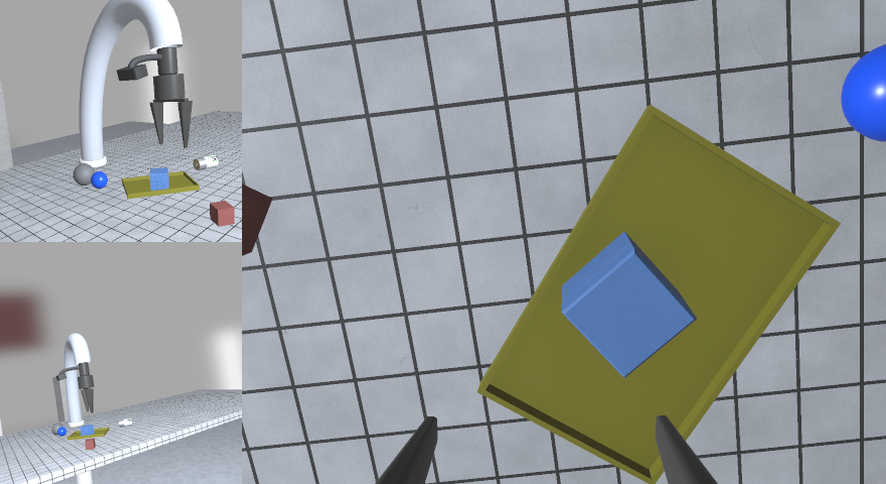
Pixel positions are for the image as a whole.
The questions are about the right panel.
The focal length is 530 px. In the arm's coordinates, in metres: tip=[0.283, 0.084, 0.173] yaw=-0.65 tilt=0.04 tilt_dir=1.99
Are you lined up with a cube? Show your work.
Cube: pixel (624, 306)
Spot straight below the gripper: (554, 317)
Offset right in the picture ~ 0.031 m
Offset up in the picture ~ 0.021 m
Picture right, in the arm's axes = (cos(yaw), sin(yaw)) = (cos(-0.65), sin(-0.65)) = (0.796, -0.605)
Picture up, in the arm's axes = (-sin(yaw), cos(yaw)) = (0.605, 0.796)
Move = offset right * picture right + offset up * picture up = 0.031 * (0.796, -0.605) + 0.021 * (0.605, 0.796) = (0.037, -0.002) m
New position = tip + move = (0.283, 0.084) + (0.037, -0.002) = (0.320, 0.082) m
Distance to move = sqrt(0.037**2 + (-0.002)**2) = 0.037 m
Lined up (within 0.02 m)? 0.037 >= 0.02, so no
